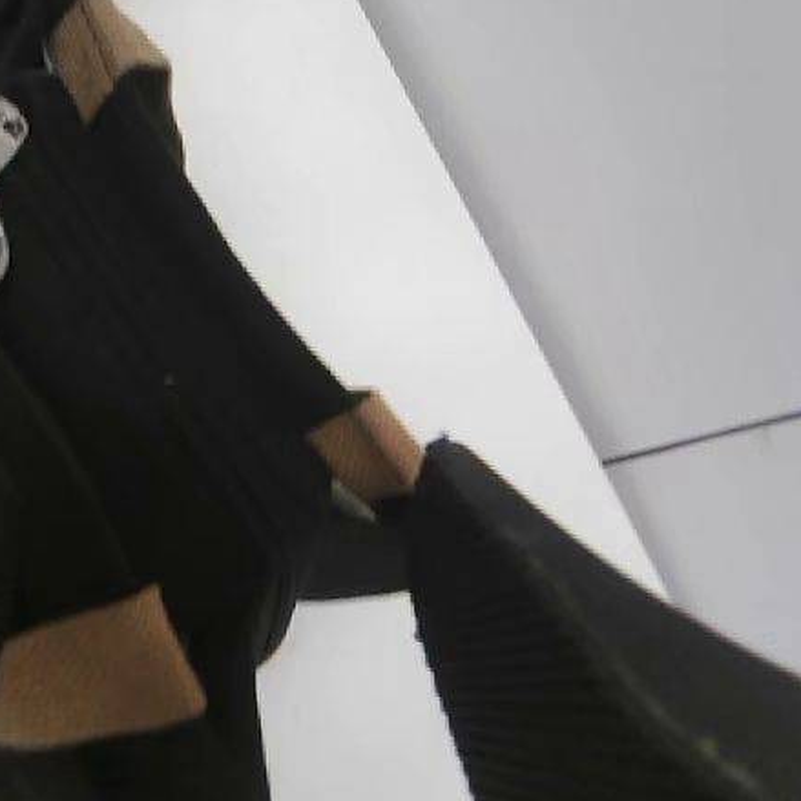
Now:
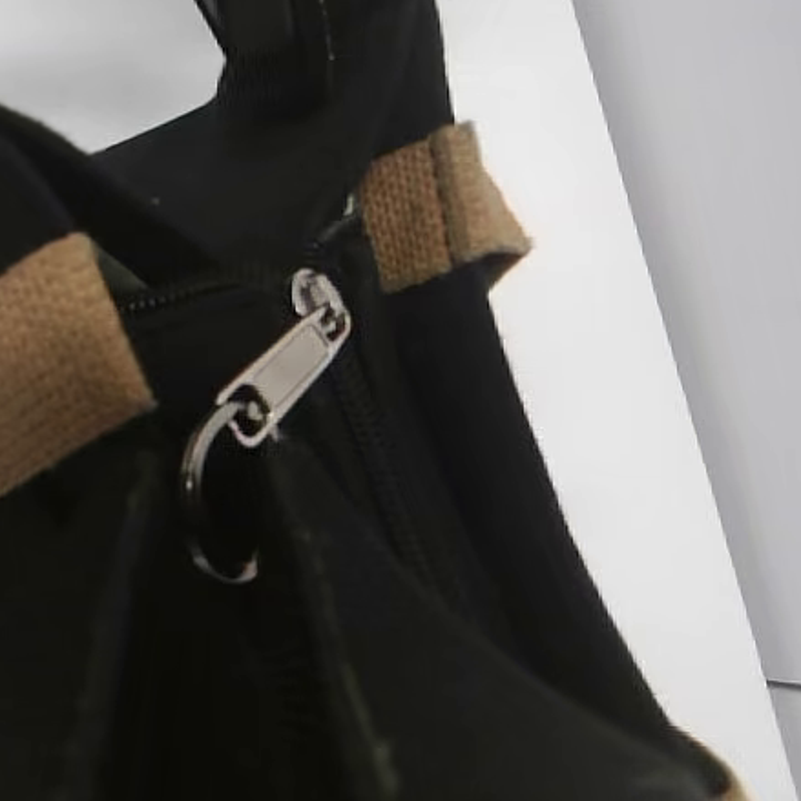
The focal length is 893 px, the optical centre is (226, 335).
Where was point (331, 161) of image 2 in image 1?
[24, 38]
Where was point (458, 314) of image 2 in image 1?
[128, 118]
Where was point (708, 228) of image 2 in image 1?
[472, 78]
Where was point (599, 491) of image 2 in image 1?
[423, 311]
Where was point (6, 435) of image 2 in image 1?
out of view
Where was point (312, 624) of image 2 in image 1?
on the gripper
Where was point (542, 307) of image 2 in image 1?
[344, 173]
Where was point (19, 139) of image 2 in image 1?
out of view
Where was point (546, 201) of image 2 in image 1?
[331, 86]
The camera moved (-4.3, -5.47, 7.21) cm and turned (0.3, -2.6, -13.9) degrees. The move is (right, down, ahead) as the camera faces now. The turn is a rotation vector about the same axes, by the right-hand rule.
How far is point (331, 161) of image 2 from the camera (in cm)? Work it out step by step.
Same point in image 1: (24, 38)
Lens distortion: small
With the camera's turn undone = (24, 38) rotated by (-0.3, 2.6, 13.9) degrees = (142, 11)
Disparity in x = 142 - 331 = -189 px
Pixels from centre = 142 - 226 = -84 px
Depth = (focal length * move right - pixels from centre * move ahead) / disparity = (893 * (-4.3) - (-84) * 7.21) / (-189) = (-3839.9 - (-605.64)) / (-189) = -3234.26 / (-189) = 17.1 cm
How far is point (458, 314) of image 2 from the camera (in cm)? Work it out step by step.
Same point in image 1: (128, 118)
Lens distortion: small
With the camera's turn undone = (128, 118) rotated by (-0.3, 2.6, 13.9) degrees = (223, 111)
Disparity in x = 223 - 458 = -235 px
Pixels from centre = 223 - 226 = -3 px
Depth = (focal length * move right - pixels from centre * move ahead) / disparity = (893 * (-4.3) - (-3) * 7.21) / (-235) = (-3839.9 - (-21.63)) / (-235) = -3818.27 / (-235) = 16.2 cm
